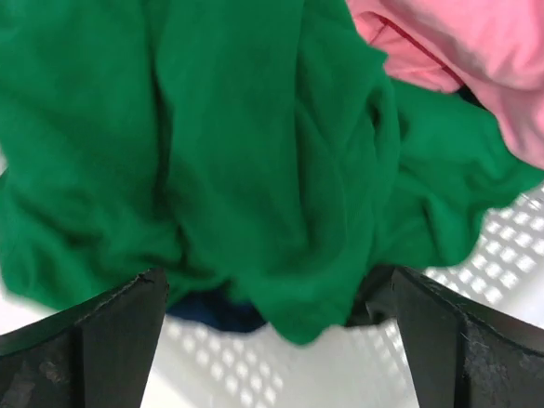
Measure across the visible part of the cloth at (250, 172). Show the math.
True span ~ 24.4 cm
Opposite edges: (5, 172), (543, 172)
Span in the image = 543 - 5 = 538 px
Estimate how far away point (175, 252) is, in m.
0.189
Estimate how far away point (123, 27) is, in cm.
14.4
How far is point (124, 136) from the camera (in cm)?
15.8
